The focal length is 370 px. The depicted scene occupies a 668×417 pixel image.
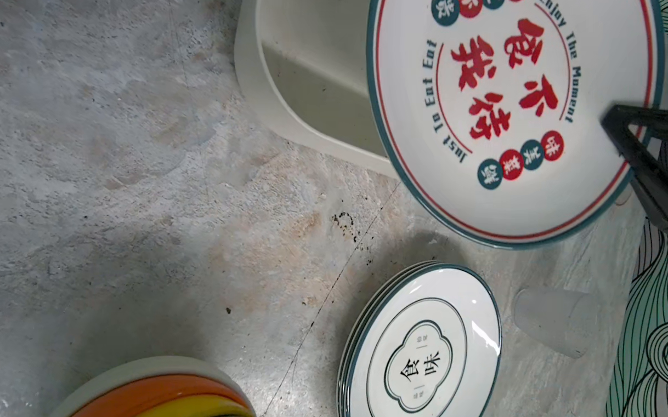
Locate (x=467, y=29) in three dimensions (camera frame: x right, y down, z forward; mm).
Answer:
(79, -96, 217)

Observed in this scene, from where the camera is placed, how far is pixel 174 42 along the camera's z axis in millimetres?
255

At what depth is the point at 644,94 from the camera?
227 mm

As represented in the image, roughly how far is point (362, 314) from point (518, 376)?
0.31m

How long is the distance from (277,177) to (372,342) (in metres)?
0.15

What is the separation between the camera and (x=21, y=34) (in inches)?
8.77

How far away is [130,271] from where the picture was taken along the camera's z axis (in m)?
0.25

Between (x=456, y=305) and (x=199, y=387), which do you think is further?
(x=456, y=305)

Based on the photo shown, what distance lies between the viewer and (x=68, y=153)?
0.763ft

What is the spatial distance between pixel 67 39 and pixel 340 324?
0.25 m

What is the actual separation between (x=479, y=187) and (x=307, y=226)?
0.455ft

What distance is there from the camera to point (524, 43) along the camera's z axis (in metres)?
0.23

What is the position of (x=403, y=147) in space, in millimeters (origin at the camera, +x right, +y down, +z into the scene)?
(39, -30, 203)

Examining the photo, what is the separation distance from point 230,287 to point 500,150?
20.7 centimetres

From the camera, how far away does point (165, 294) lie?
0.844 feet

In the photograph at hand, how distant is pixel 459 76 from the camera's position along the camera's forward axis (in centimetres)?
22.0

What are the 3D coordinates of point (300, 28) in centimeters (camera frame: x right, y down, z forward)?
(-2.2, -12.0, 28.8)

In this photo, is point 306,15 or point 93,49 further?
point 306,15

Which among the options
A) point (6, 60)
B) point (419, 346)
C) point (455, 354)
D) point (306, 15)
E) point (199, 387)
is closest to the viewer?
point (199, 387)

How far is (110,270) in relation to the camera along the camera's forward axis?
24.3 cm

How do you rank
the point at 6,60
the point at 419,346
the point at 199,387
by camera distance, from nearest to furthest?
the point at 199,387
the point at 6,60
the point at 419,346

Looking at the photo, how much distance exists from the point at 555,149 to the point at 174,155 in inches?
9.79
